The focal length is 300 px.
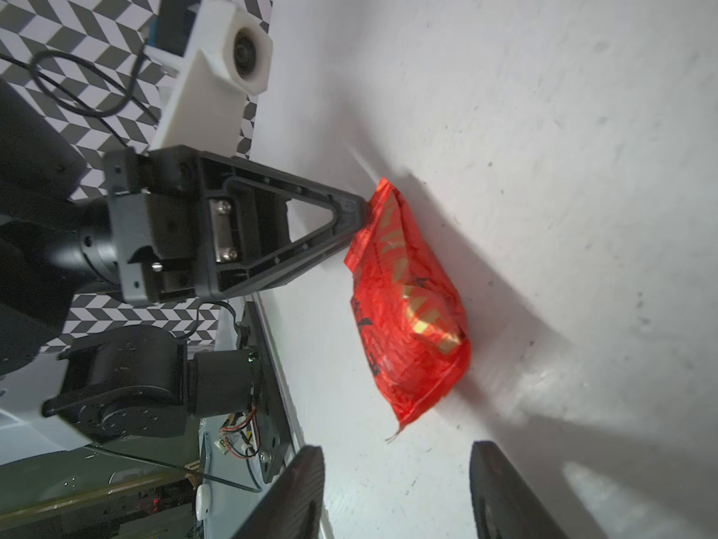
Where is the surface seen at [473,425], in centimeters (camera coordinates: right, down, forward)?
(4.3, 5.4, 10.9)

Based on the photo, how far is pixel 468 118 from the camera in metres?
0.116

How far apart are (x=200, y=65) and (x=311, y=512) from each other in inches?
7.51

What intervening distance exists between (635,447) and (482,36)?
0.435 ft

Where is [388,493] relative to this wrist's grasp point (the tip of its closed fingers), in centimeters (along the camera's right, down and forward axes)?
(0.9, 4.9, 5.1)

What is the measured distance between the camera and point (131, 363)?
0.264 m

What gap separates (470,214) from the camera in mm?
114

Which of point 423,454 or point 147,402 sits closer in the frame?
point 423,454

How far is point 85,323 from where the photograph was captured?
539 millimetres

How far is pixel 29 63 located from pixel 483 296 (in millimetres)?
532

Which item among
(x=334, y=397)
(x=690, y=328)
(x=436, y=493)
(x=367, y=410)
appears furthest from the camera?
(x=334, y=397)

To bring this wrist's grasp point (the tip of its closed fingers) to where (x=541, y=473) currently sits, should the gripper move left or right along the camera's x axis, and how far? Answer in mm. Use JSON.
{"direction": "right", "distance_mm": 51}

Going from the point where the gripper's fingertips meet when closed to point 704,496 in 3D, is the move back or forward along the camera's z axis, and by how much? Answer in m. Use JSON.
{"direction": "back", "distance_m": 0.033}

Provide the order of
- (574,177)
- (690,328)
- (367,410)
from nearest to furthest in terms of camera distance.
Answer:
1. (690,328)
2. (574,177)
3. (367,410)

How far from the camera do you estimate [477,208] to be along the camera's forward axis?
11.1cm

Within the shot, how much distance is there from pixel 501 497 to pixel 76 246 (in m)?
0.231

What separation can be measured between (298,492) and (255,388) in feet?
0.854

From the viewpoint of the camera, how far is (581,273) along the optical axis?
0.268ft

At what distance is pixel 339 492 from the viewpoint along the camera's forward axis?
18.0cm

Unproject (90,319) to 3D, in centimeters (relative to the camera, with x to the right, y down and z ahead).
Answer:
(-46.0, 8.2, 53.9)

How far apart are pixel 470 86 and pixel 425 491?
15.6 centimetres

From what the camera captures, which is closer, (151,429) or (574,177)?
(574,177)

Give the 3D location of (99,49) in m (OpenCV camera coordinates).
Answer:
(-0.320, -0.252, 0.399)

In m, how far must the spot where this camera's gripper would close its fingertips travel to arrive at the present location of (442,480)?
0.046

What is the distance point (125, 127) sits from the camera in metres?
0.452

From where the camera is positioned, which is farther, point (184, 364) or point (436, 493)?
point (184, 364)

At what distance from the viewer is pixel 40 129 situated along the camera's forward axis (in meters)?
0.167
